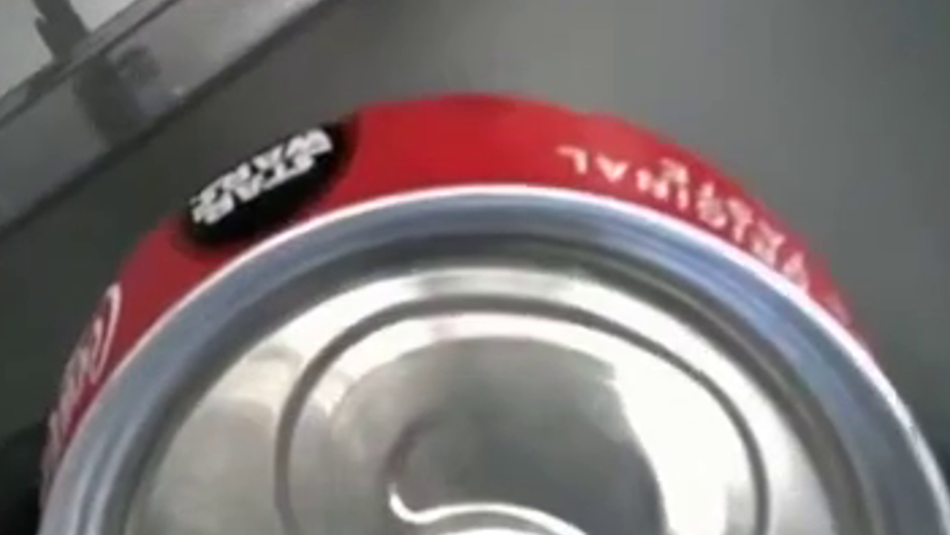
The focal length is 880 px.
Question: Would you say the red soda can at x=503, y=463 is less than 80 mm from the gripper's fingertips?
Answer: Yes.

